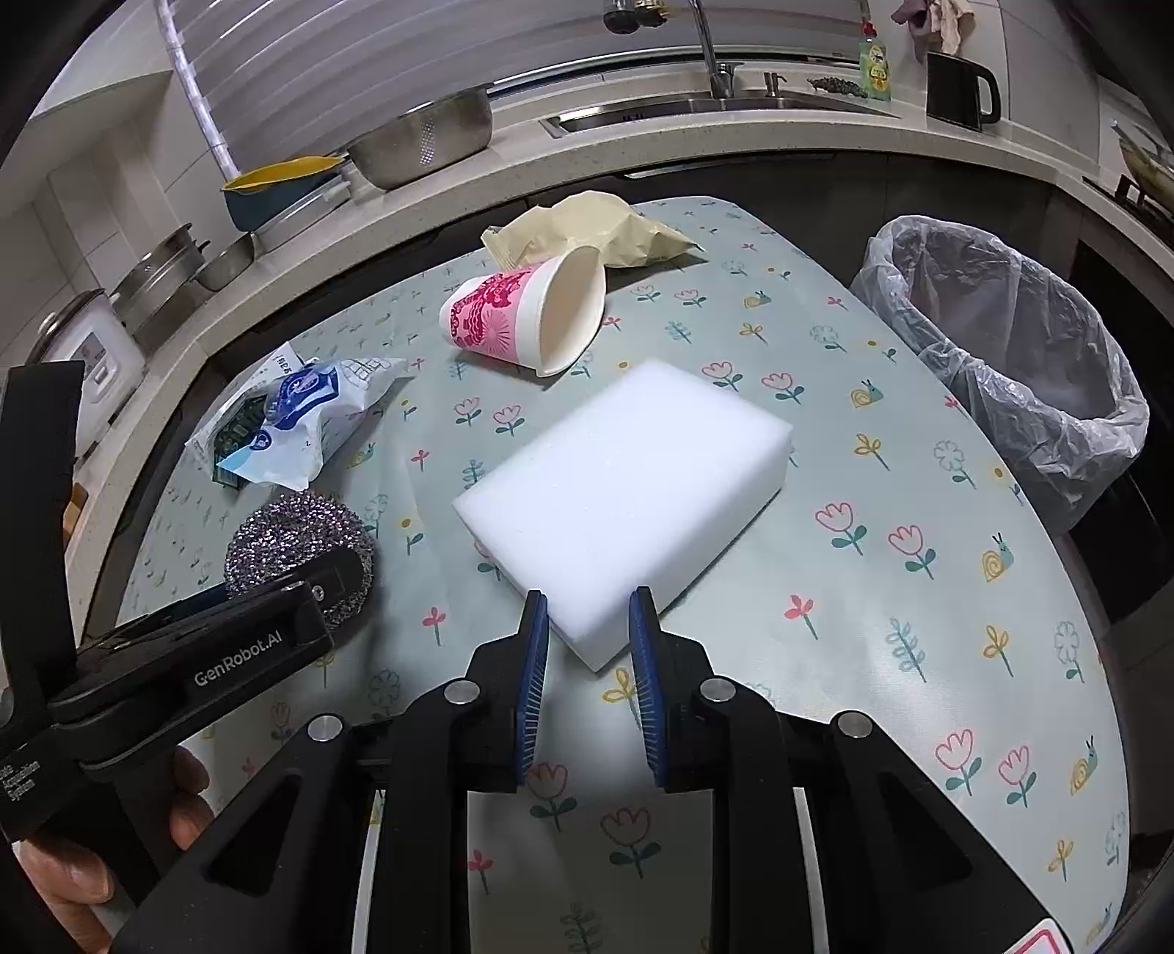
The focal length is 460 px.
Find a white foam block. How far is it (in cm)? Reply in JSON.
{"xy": [646, 481], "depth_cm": 13.8}
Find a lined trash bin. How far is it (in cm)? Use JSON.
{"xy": [943, 293], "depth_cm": 29.8}
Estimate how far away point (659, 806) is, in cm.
11.2
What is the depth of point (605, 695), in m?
0.138
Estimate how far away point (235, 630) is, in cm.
8.1
